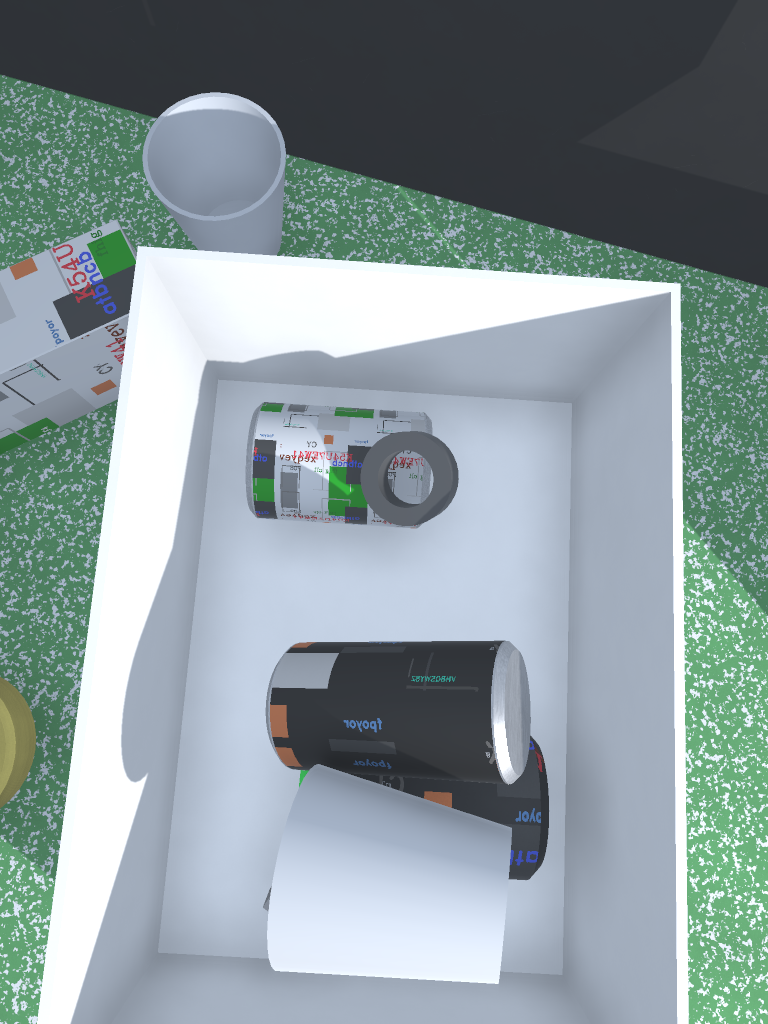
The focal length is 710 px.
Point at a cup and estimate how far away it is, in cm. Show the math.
Pixel: (387, 885)
Opposite edges: (276, 865), (507, 885)
Size in pixels = sqrt((507 - 276)^2 + (885 - 865)^2) = 232 px
Actual size: about 9.4 cm
Depth = focal length * actual size / size in pixels = 710 * 9.4 / 232 = 28.8 cm
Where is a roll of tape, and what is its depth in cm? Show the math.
Pixel: (383, 491)
Opposite edges: (361, 478), (458, 478)
Size in pixels = 458 - 361 = 97 px
Actual size: about 5.4 cm
Depth = focal length * actual size / size in pixels = 710 * 5.4 / 97 = 39.5 cm
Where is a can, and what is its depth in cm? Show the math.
Pixel: (403, 709)
Opposite edges: (266, 712), (530, 712)
Size in pixels = 530 - 266 = 264 px
Actual size: about 13.1 cm
Depth = focal length * actual size / size in pixels = 710 * 13.1 / 264 = 35.2 cm
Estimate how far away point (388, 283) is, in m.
0.35
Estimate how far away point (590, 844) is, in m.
0.41
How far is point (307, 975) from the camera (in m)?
0.42
